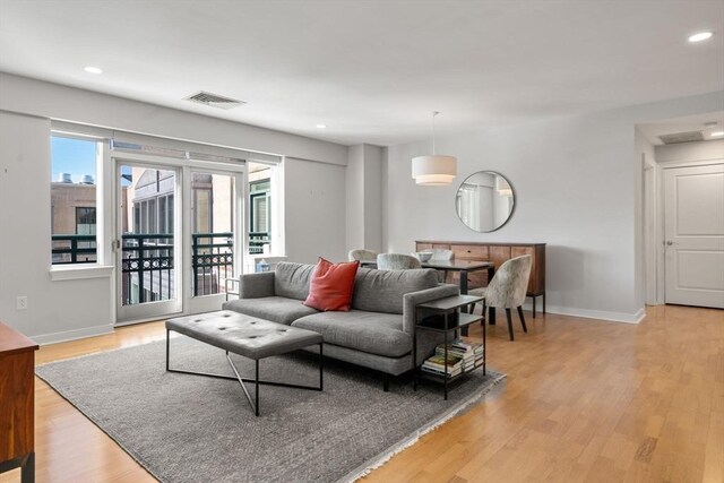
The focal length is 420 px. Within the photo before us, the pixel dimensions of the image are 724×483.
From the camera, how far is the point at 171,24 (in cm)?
283

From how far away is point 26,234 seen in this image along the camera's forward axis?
3.93 meters

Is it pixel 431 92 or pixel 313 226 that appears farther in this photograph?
pixel 313 226

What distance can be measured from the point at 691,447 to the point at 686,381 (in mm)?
1092

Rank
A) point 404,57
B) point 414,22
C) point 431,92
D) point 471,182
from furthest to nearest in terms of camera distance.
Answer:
point 471,182, point 431,92, point 404,57, point 414,22

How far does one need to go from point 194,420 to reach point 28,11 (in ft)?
8.98

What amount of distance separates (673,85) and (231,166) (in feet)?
16.7

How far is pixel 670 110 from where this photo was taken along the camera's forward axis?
179 inches

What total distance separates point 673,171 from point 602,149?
6.18 feet

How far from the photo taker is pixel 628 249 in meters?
4.83

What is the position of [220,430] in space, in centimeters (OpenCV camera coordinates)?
(-76, 101, 225)

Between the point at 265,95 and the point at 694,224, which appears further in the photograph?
the point at 694,224

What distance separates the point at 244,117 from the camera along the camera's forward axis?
525cm

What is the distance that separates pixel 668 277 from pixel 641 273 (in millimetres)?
1030

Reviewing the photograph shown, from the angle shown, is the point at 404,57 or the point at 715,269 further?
the point at 715,269

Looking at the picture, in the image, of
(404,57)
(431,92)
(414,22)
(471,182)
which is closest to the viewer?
(414,22)

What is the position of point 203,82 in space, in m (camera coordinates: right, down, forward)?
(-1.49, -1.50, 3.96)

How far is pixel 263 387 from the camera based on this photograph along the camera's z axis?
2850 millimetres

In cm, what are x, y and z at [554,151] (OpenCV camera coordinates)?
(245, -115, 537)

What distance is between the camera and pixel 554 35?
3.02m

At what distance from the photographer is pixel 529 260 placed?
4.33 meters

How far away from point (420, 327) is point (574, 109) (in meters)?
3.65

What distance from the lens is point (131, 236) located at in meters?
4.89
